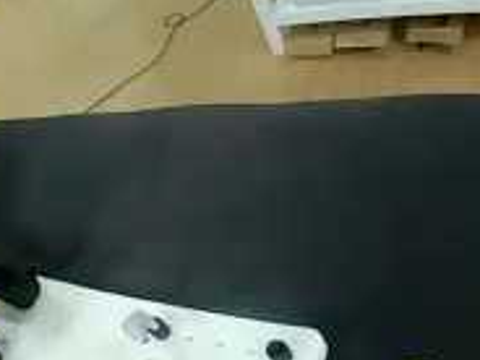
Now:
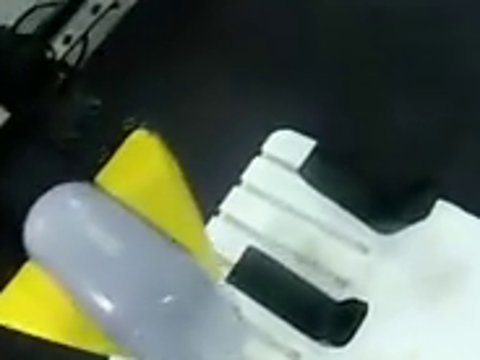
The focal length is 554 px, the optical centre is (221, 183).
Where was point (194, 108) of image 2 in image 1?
out of view
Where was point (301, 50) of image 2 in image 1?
[5, 217]
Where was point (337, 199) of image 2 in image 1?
out of view
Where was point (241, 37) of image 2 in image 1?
out of view
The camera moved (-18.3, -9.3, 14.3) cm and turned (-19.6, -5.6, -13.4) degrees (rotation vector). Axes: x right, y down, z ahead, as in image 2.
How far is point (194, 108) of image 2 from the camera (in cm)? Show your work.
Match in image 1: out of view, so can't triangulate
Estimated depth: about 33.4 cm
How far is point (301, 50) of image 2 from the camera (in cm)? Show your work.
Match in image 1: (5, 217)
Lens distortion: too large to triangulate
Estimated depth: about 32.9 cm
